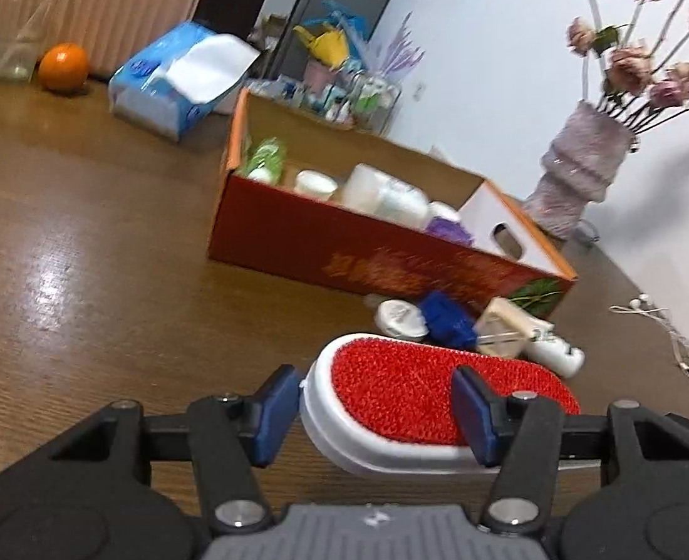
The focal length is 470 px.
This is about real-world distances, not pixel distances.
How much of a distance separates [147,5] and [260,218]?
383 millimetres

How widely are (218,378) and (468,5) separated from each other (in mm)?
2024

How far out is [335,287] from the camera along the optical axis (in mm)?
364

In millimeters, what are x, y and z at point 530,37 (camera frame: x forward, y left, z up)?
(1289, -598, 791)

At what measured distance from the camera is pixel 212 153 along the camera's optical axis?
47.6cm

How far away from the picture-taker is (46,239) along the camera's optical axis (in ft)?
0.884

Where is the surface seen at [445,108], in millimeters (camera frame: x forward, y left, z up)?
(1732, -391, 676)

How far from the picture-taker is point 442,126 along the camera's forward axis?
1715mm

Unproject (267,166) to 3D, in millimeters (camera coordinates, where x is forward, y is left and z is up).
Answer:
(436, 75, 108)

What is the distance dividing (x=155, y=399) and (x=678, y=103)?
2.504 ft

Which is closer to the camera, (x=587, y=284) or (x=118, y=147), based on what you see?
(x=118, y=147)

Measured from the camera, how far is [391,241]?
343 millimetres

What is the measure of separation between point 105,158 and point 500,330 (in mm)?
378

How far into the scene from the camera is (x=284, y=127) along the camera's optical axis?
1.631 feet

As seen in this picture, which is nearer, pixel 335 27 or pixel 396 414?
pixel 396 414

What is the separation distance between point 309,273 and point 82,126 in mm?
291

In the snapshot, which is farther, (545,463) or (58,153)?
(58,153)

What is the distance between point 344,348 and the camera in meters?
0.159

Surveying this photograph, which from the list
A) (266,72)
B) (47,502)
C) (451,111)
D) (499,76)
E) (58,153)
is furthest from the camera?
(266,72)

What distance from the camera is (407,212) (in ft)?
1.522

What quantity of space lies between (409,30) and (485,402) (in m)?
2.590

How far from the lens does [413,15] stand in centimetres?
226.7

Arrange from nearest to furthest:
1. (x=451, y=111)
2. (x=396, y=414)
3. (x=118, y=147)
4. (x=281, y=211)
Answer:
1. (x=396, y=414)
2. (x=281, y=211)
3. (x=118, y=147)
4. (x=451, y=111)
